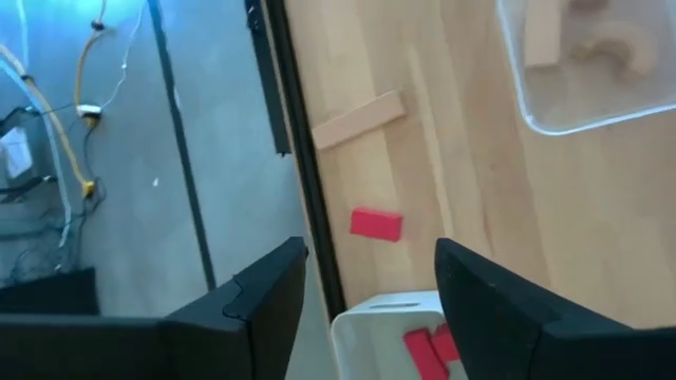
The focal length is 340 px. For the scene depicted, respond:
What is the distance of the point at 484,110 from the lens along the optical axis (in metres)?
0.36

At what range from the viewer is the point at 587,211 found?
0.33 metres

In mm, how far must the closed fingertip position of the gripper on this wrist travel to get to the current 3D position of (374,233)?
311

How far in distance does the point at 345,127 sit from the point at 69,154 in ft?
8.41

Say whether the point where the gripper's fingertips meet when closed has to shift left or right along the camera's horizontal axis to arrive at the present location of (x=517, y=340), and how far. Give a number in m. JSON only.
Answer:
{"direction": "right", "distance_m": 0.023}

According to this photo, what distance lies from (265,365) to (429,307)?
0.29 metres

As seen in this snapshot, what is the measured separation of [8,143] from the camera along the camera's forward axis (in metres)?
2.19

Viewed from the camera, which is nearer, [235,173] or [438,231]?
[438,231]

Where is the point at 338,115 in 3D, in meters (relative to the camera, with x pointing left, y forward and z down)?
(0.003, 0.441, -0.101)

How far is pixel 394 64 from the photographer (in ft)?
1.33

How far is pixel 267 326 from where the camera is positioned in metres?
0.07

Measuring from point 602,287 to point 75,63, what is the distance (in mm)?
2986

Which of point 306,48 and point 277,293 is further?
point 306,48

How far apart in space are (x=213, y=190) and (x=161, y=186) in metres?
0.42

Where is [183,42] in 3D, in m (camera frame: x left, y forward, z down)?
(0.816, 1.757, -0.783)

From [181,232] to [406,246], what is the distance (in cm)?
169.5

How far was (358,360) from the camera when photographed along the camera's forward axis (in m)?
0.40

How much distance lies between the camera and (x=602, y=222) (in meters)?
0.32

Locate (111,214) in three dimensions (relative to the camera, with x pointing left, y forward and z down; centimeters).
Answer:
(142.6, 210.8, 13.0)

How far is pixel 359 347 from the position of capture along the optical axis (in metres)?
0.41

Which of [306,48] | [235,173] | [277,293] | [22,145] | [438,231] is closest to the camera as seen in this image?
[277,293]

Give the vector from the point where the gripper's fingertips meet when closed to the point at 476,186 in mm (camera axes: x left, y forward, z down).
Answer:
(-138, 261, -27)

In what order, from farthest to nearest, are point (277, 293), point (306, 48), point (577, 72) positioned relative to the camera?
point (306, 48) > point (577, 72) > point (277, 293)

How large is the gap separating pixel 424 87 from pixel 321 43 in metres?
0.15

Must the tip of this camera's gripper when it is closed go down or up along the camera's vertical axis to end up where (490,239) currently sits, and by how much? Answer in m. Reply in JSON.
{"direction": "down", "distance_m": 0.030}

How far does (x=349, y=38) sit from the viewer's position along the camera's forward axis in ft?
1.41
